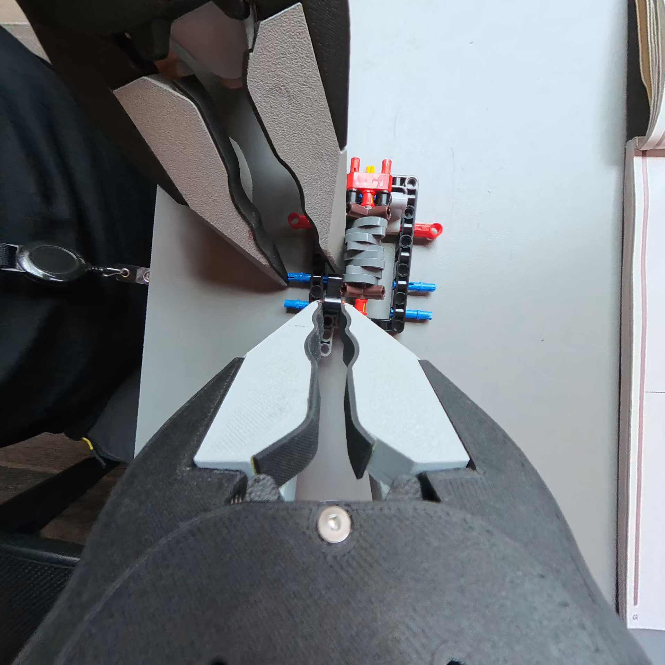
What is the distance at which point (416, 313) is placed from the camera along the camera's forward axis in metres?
0.161

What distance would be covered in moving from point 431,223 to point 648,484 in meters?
0.187

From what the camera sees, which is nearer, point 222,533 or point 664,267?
point 222,533

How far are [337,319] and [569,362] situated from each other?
137 millimetres

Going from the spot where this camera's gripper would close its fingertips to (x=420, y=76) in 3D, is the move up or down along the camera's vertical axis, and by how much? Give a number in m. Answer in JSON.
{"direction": "up", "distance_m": 0.136}

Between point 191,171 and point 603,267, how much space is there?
0.715 feet

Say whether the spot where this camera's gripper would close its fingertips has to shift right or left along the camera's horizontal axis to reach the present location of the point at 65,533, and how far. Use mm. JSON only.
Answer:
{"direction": "left", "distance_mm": 886}

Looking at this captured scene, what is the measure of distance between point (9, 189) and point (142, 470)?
0.215 meters

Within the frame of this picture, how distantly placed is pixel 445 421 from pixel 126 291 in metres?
0.258

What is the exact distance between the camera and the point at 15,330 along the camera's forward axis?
0.180 metres

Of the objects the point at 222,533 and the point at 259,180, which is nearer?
the point at 222,533

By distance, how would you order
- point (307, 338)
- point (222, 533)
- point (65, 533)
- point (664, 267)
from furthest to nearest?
point (65, 533) → point (664, 267) → point (307, 338) → point (222, 533)

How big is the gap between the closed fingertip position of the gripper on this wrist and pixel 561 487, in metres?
0.169

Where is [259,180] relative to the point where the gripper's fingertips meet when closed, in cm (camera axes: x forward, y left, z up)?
(1.9, 4.5, 8.0)

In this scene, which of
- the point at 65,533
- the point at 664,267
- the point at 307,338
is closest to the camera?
the point at 307,338

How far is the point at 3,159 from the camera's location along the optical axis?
6.44 inches

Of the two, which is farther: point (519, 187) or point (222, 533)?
point (519, 187)

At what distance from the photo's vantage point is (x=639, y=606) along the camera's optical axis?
0.156m

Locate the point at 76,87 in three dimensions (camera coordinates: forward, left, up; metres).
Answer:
(0.094, 0.087, 0.083)

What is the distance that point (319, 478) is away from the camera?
0.172m

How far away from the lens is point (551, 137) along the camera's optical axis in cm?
15.9

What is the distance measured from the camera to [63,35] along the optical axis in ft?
0.281

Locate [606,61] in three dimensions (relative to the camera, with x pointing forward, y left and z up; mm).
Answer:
(156, -153, 152)

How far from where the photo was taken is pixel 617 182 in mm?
157

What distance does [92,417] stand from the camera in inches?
11.32

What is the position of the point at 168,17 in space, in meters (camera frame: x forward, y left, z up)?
(0.087, 0.051, 0.098)

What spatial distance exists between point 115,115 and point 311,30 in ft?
0.244
